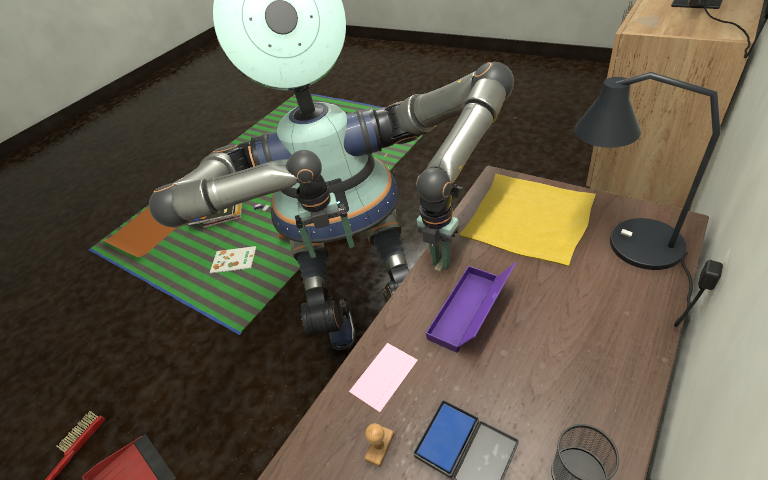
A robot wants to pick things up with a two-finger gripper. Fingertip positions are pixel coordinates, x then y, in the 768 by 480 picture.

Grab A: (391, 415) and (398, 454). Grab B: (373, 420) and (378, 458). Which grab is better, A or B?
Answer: B

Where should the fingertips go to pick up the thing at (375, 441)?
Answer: [[362, 445], [390, 432]]

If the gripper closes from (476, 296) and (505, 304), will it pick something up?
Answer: Yes

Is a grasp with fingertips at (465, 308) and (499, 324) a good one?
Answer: Yes

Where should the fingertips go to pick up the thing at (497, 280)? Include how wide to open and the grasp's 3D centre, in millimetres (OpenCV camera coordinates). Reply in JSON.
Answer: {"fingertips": [[476, 298], [501, 308]], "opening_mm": 53, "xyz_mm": [209, 126, 919]}

